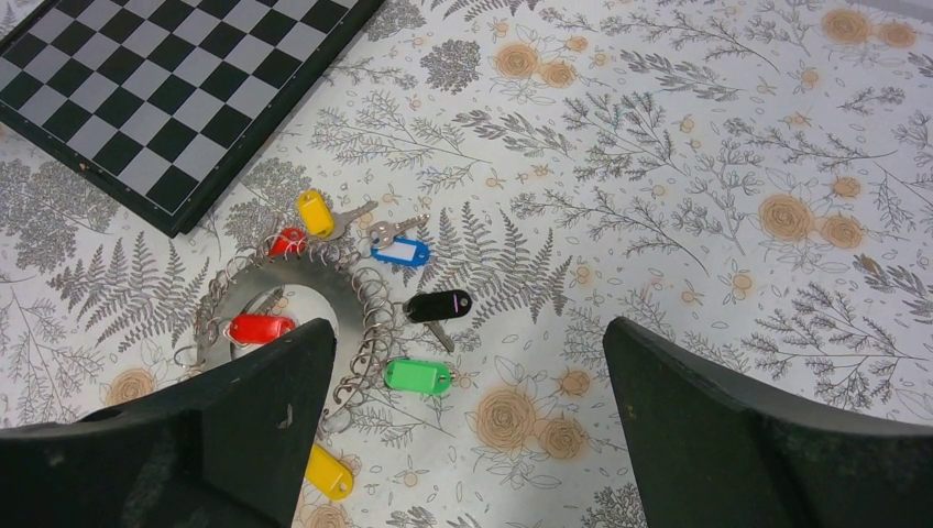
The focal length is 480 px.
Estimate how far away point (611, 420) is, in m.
0.330
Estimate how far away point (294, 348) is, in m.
0.117
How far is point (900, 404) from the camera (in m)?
0.316
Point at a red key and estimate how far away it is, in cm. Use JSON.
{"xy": [254, 329], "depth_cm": 36.2}
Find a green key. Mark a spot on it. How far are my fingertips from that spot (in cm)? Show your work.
Where the fingertips would meet: pixel (468, 328), depth ≈ 14.9 cm
Green key: pixel (416, 376), depth ≈ 34.6 cm
Ahead = object depth − fingertip depth = 34.6 − 14.9 = 19.7 cm
Right of the fingertips ≈ -3.9 cm
Down from the fingertips ≈ 6.0 cm
Total distance = √(ahead² + right² + down²) = √(19.7² + (-3.9)² + 6.0²) = 21.0 cm
